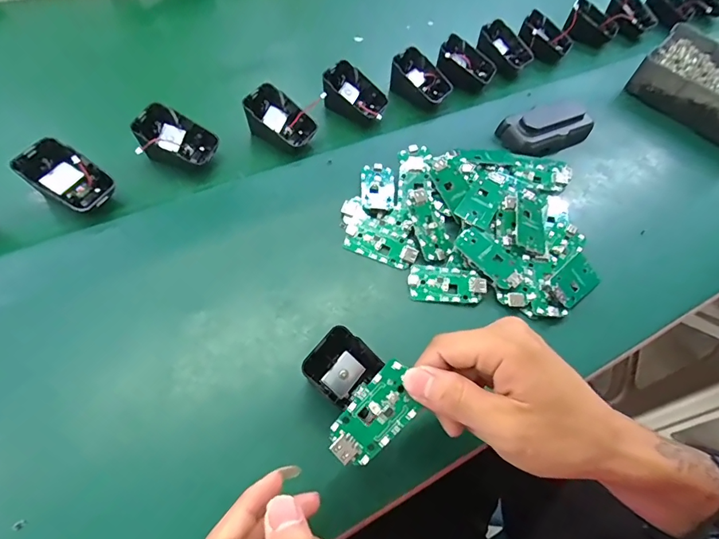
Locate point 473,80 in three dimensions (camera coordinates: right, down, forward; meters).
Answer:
(0.135, -0.223, 0.505)

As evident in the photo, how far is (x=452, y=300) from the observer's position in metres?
0.356

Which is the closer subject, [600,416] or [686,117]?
[600,416]

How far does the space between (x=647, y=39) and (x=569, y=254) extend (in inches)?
17.46

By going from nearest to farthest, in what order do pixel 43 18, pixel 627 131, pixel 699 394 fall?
pixel 627 131
pixel 43 18
pixel 699 394

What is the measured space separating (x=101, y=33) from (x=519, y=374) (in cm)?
68.3

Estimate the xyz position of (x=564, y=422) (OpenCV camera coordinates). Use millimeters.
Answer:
(103, 76, 214)

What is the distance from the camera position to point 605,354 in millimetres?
680

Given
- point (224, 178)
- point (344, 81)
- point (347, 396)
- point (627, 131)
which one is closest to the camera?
point (347, 396)

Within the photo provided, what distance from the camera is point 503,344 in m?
0.225

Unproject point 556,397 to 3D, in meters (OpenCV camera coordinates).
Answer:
(0.099, 0.064, 0.215)

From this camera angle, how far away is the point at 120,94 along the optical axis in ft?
2.122

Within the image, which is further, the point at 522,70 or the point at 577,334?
the point at 577,334

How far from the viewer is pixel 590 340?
0.675 meters

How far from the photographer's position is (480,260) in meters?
0.365

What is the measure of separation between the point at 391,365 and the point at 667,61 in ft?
1.907

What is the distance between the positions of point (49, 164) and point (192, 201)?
0.116 metres

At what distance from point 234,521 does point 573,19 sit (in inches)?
25.06

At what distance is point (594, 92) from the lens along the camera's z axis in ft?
1.734

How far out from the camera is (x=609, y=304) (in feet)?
2.093

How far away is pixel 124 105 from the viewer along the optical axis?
0.657 m

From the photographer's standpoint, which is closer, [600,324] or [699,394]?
[600,324]

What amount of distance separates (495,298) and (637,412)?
730 mm
